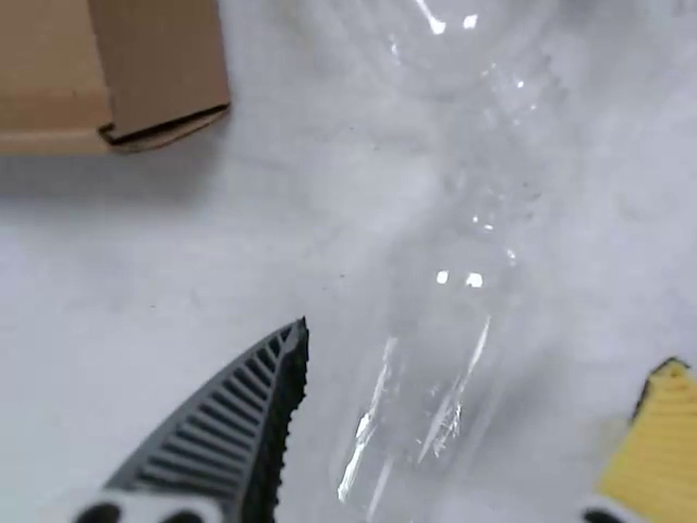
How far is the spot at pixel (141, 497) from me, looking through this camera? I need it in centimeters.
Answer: 7.6 cm
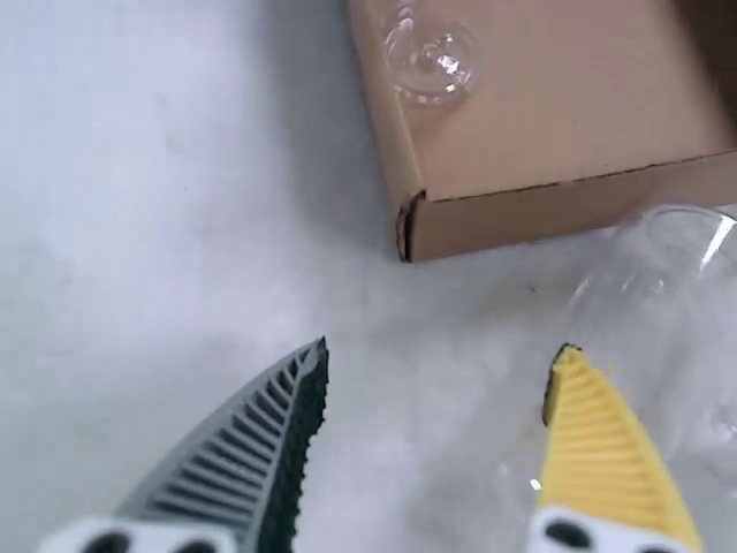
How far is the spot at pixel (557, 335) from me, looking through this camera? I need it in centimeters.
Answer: 17.5 cm
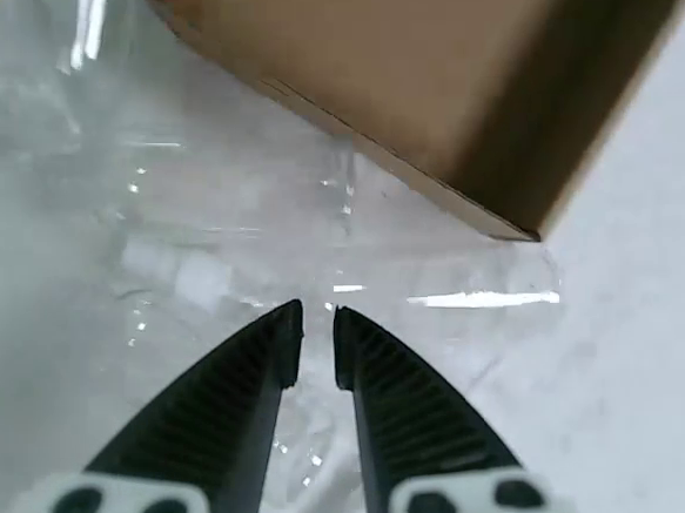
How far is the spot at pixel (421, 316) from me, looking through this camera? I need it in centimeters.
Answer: 22.7 cm
